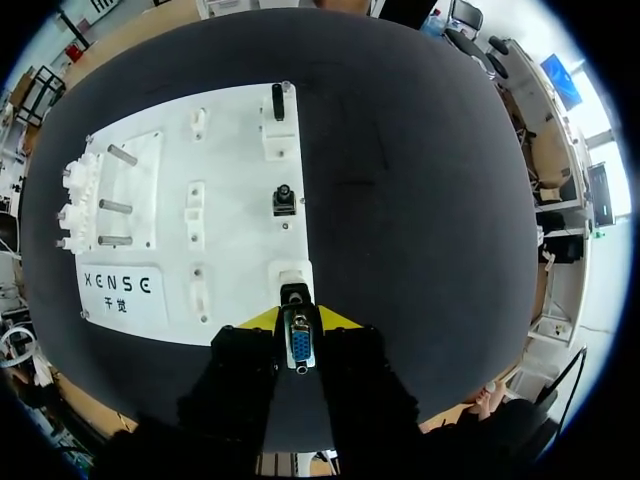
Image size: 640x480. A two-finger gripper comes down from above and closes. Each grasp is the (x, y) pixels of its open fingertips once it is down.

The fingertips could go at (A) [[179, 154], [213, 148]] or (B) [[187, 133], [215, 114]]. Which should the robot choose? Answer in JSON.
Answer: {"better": "B", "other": "misses"}

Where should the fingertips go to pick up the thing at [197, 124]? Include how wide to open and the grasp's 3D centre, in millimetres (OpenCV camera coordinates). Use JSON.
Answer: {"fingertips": [[184, 126], [217, 120]], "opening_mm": 35, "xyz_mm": [-103, -106, 164]}

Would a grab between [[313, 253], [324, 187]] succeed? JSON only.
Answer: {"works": false, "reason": "misses"}

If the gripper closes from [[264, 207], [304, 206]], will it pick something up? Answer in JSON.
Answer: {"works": true}

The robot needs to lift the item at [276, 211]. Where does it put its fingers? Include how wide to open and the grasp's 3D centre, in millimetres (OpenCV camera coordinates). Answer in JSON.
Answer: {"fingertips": [[260, 205], [308, 203]], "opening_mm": 38, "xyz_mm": [-19, -23, 167]}

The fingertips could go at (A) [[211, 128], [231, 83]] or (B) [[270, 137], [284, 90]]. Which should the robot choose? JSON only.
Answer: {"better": "B", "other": "misses"}

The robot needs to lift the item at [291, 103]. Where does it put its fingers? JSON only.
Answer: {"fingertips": [[252, 116], [305, 114]]}

